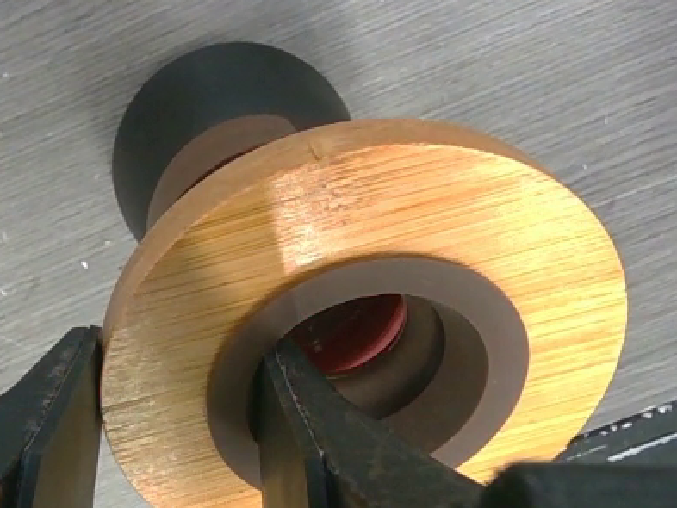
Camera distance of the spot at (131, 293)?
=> 0.117 m from the camera.
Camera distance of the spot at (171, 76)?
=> 0.253 m from the camera.
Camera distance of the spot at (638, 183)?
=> 0.335 m from the camera.
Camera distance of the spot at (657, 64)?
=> 0.315 m from the camera.
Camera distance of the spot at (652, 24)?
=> 0.308 m from the camera.
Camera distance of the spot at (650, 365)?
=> 0.377 m from the camera.
